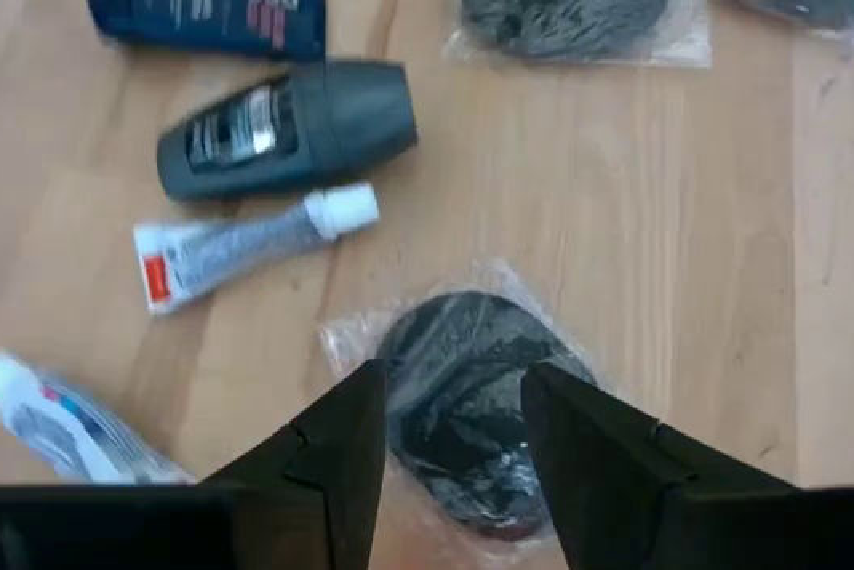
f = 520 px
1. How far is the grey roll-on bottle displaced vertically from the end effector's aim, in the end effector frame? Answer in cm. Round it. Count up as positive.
5
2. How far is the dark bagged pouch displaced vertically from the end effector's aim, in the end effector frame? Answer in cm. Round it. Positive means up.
-5
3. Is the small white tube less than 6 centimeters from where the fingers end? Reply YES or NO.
NO.
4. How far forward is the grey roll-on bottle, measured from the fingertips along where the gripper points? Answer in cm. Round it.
10
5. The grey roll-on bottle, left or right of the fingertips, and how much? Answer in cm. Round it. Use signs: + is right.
-5
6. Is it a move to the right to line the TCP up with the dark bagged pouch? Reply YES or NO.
YES.
